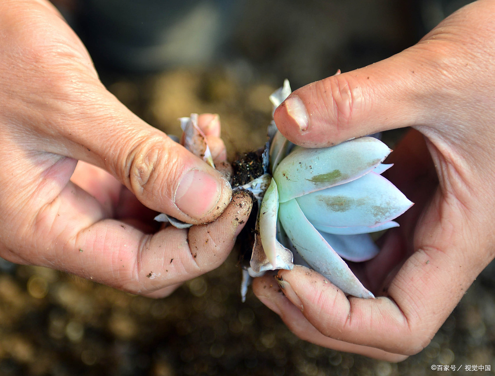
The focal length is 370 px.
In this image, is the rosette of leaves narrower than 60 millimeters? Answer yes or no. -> yes
